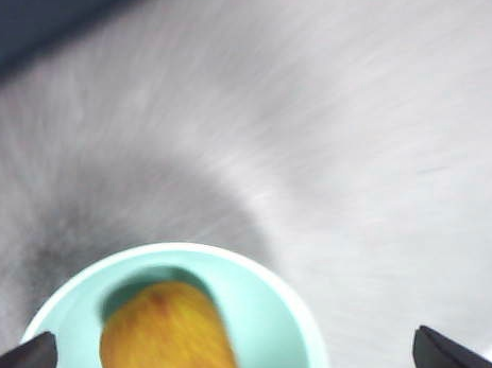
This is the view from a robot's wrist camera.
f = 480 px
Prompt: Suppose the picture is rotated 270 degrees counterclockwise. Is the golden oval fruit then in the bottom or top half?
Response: top

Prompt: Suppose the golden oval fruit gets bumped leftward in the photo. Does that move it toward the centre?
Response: no

